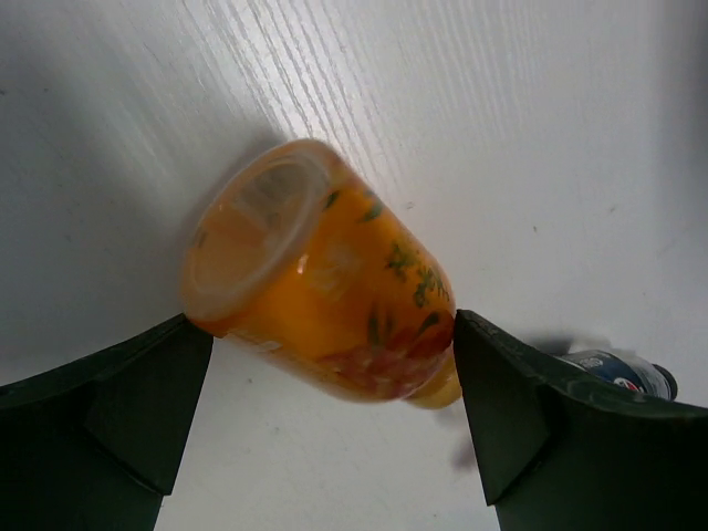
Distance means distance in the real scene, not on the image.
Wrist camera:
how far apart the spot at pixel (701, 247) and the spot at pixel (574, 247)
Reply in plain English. Between the spot at pixel (701, 247) and the spot at pixel (574, 247), the distance is 11.2 centimeters.
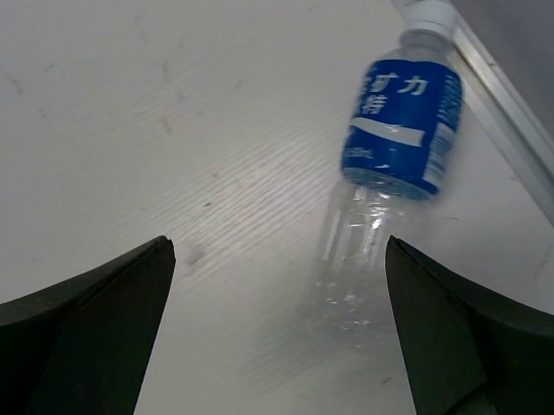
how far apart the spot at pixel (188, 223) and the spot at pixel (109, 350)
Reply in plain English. Between the spot at pixel (188, 223) and the spot at pixel (109, 350), the distance is 19.5 centimeters.
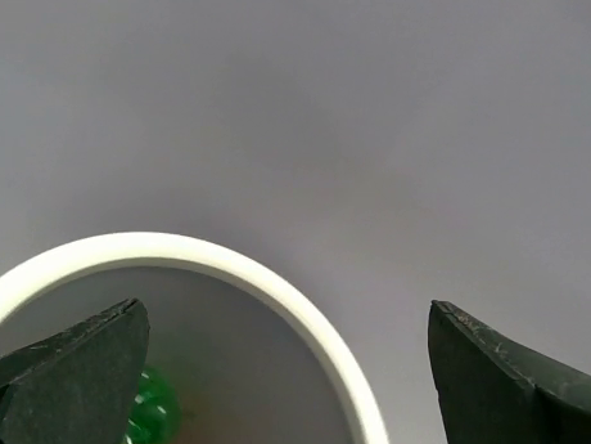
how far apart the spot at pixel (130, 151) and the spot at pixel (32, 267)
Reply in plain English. Between the spot at pixel (130, 151) and the spot at pixel (32, 267), the distance is 11.5 centimeters.
